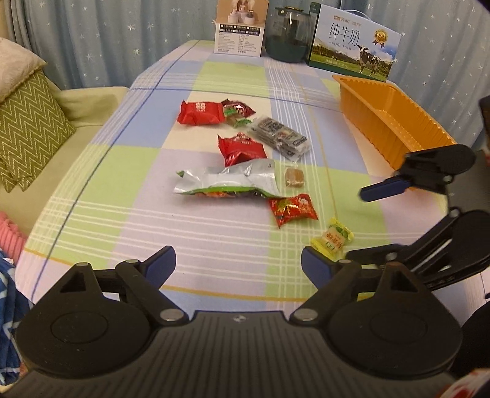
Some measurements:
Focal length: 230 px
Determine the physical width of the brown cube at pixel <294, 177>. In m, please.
0.024 metres wide.

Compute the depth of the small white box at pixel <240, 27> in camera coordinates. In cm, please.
About 49.8 centimetres from the camera.

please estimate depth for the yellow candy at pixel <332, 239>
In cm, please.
The camera is 20.8 centimetres from the yellow candy at pixel <332, 239>.

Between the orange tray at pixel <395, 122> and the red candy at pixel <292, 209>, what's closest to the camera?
The red candy, it seems.

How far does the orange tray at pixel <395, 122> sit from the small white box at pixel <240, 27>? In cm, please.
I get 45.9 centimetres.

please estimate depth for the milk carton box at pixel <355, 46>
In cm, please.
49.6 centimetres or so.

